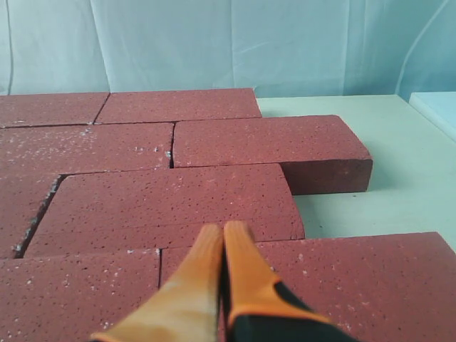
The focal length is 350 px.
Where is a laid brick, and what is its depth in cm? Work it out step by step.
Location: (138, 209)
Edge pixels: (44, 216), (292, 199)
Size in pixels = √((292 − 44)² + (216 − 199)²) = 249 px
Real size ≈ 23.7 cm
Distance = focal length × real size ÷ size in pixels = 350 × 23.7 ÷ 249 = 33.3 cm
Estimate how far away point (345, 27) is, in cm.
64.6
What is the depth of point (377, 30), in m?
0.648
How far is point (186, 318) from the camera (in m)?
0.065
